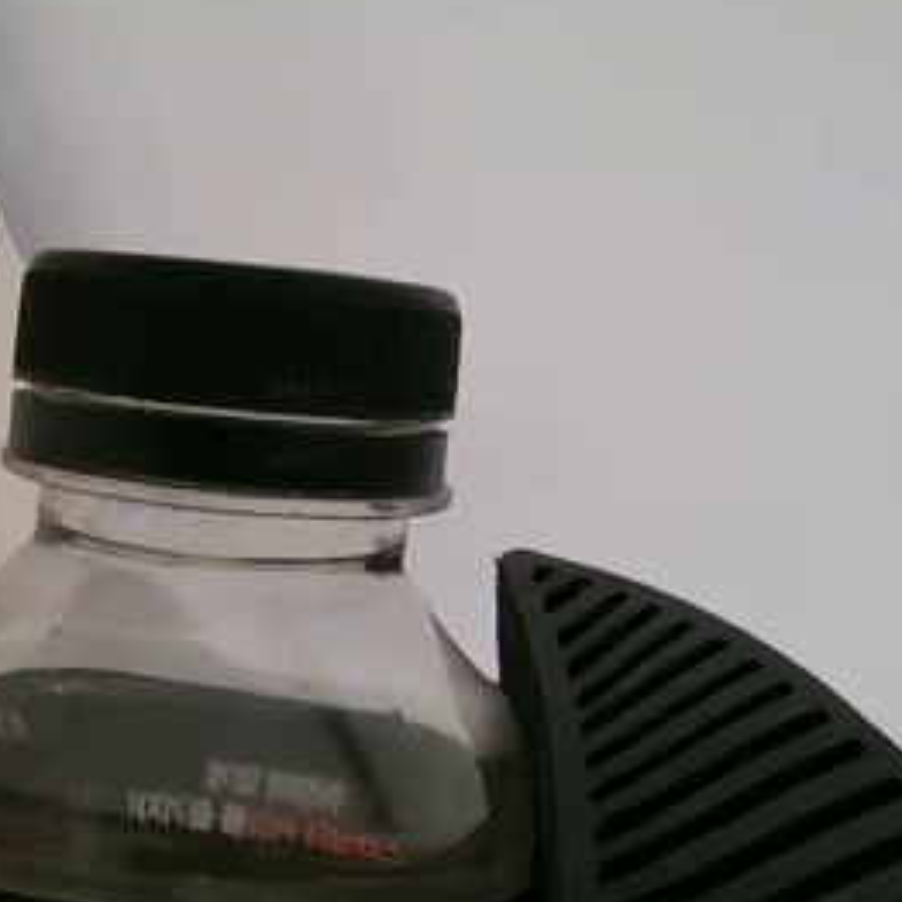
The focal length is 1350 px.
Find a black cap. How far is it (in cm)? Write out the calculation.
Location: (173, 370)
Edges: (224, 490), (246, 267)
Span in pixels = √((246 - 224)² + (490 - 267)²) = 224 px
True span ≈ 1.7 cm
Distance = focal length · true span / span in pixels = 1350 · 1.7 / 224 = 10.2 cm
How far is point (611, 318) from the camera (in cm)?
67.4
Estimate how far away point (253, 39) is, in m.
0.566
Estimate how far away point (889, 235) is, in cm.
59.9
